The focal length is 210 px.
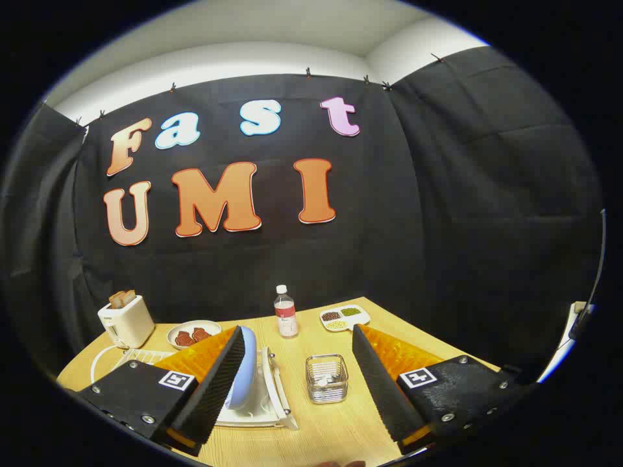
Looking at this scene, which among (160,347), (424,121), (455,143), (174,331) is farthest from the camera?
(424,121)

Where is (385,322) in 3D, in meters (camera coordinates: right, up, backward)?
(0.235, -0.308, -0.574)

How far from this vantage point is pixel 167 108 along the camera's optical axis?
66.8cm

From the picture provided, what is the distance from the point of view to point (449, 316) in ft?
2.522

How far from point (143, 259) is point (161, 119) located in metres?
0.754

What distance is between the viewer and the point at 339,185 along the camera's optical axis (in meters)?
0.874

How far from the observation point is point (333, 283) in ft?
2.874

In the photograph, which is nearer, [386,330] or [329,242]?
[386,330]

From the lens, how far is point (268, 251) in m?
0.814

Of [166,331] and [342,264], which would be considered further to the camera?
[342,264]

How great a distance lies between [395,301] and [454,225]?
0.487 m

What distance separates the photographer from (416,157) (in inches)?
34.40

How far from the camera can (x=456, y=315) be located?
737 millimetres

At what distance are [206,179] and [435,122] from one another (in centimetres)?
106.7

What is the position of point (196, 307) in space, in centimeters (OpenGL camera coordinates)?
(-47.7, -35.6, -74.6)

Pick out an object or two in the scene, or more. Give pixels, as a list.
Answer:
- white dish rack [272,405]
- pale blue round plate [247,373]

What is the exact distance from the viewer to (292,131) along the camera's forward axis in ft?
2.703

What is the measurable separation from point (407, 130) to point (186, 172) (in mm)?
1053
